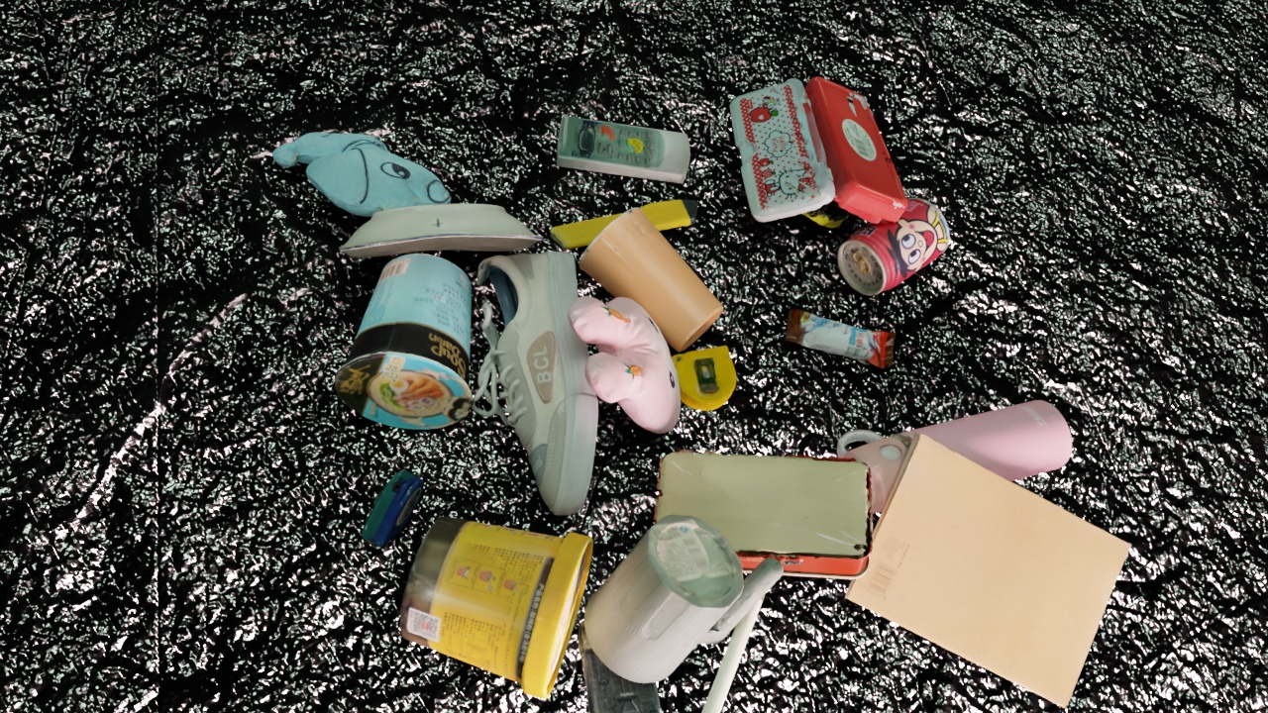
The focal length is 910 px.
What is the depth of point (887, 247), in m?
0.86
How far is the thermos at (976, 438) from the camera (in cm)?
80.9
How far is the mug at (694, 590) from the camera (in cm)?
67.6
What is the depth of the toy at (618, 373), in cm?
75.2
